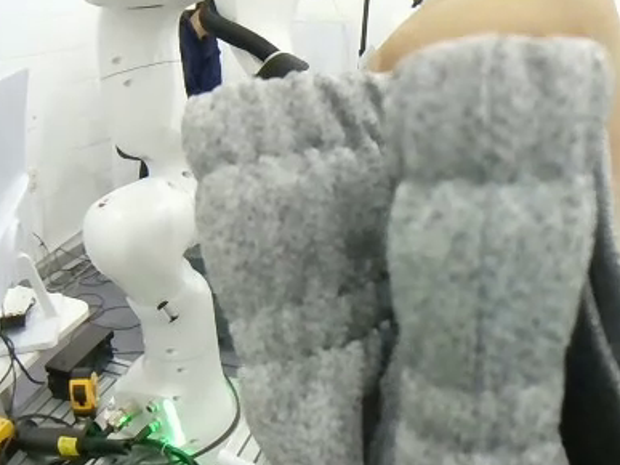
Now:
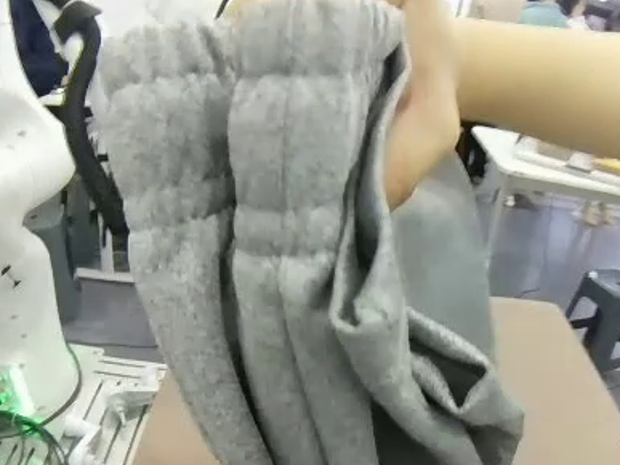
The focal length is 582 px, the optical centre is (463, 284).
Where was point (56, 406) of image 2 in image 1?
[210, 440]
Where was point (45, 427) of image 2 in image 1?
[196, 459]
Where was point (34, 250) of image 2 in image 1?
[194, 286]
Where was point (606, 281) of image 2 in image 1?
out of view
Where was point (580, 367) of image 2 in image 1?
out of view
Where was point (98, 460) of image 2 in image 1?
out of view
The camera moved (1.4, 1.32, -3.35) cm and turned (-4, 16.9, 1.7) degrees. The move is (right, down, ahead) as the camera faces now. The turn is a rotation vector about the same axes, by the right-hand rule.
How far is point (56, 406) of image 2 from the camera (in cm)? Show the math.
In image 1: (210, 440)
Lens distortion: too large to triangulate
Estimated depth ≈ 66.3 cm
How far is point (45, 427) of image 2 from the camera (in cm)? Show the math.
In image 1: (196, 459)
Lens distortion: too large to triangulate
Estimated depth ≈ 62.8 cm
